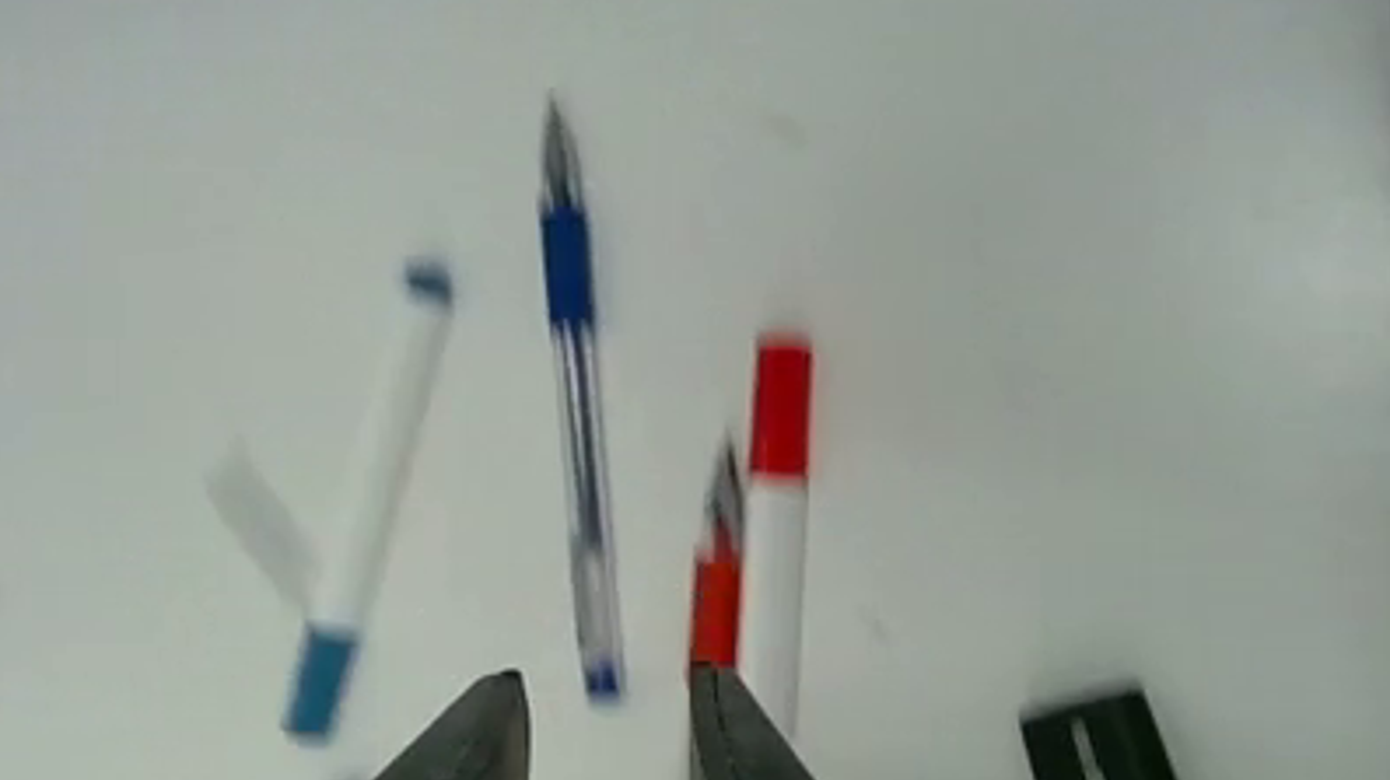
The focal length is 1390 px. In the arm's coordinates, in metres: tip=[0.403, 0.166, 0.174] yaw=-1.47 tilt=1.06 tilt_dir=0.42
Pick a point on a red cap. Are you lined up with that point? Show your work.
Red cap: at (782, 351)
Spot straight below the gripper: (987, 673)
Offset right in the image ≈ -0.040 m
Offset up in the image ≈ 0.068 m
Image right, in the arm's axes = (cos(yaw), sin(yaw)) = (cos(-1.47), sin(-1.47)) = (0.101, -0.995)
Image up, in the arm's axes = (-sin(yaw), cos(yaw)) = (0.995, 0.101)
Move = offset right · image right + offset up · image up = -0.040 · (0.101, -0.995) + 0.068 · (0.995, 0.101) = (0.064, 0.047) m
New position = tip + move = (0.403, 0.166) + (0.064, 0.047) = (0.467, 0.213) m
Length of the move = √(0.064² + 0.047²) = 0.079 m
Lined up (within 0.02 m)? 0.079 ≥ 0.02, so no
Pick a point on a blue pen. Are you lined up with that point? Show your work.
Blue pen: at (565, 246)
Spot straight below the gripper: (987, 673)
Offset right in the image ≈ -0.093 m
Offset up in the image ≈ 0.100 m
Image right, in the arm's axes = (cos(yaw), sin(yaw)) = (cos(-1.47), sin(-1.47)) = (0.101, -0.995)
Image up, in the arm's axes = (-sin(yaw), cos(yaw)) = (0.995, 0.101)
Move = offset right · image right + offset up · image up = -0.093 · (0.101, -0.995) + 0.100 · (0.995, 0.101) = (0.090, 0.103) m
New position = tip + move = (0.403, 0.166) + (0.090, 0.103) = (0.493, 0.269) m
Length of the move = √(0.090² + 0.103²) = 0.137 m
Lined up (within 0.02 m)? 0.137 ≥ 0.02, so no
